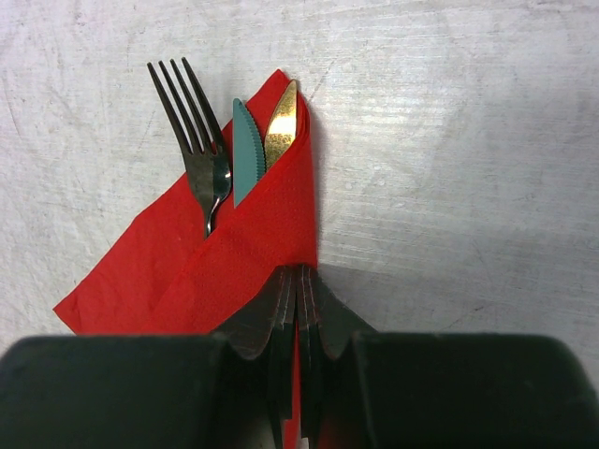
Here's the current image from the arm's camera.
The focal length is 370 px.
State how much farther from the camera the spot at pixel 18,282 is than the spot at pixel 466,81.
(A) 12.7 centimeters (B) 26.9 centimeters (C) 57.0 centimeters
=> (A) 12.7 centimeters
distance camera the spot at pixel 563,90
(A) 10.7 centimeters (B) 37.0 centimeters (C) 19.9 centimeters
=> (A) 10.7 centimeters
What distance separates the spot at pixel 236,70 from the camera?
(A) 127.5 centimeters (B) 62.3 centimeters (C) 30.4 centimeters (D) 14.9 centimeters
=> (D) 14.9 centimeters
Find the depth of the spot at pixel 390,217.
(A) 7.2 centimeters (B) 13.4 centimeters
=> (B) 13.4 centimeters
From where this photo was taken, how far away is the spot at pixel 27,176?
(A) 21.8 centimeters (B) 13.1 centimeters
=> (A) 21.8 centimeters
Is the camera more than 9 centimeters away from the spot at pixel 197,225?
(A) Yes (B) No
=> (A) Yes
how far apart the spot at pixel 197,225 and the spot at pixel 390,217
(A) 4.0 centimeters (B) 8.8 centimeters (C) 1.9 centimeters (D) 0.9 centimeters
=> (B) 8.8 centimeters
